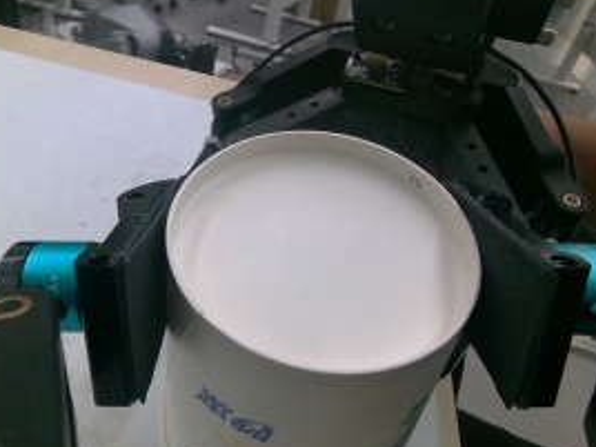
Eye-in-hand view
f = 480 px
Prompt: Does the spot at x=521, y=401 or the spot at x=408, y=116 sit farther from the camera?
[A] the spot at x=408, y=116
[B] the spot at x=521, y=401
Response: [A]

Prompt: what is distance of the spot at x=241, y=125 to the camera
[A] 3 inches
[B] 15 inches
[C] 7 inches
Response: [C]

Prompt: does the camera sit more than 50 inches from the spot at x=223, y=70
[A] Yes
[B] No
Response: [A]

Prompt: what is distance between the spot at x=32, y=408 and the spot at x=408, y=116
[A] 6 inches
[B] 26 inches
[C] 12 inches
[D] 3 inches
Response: [A]

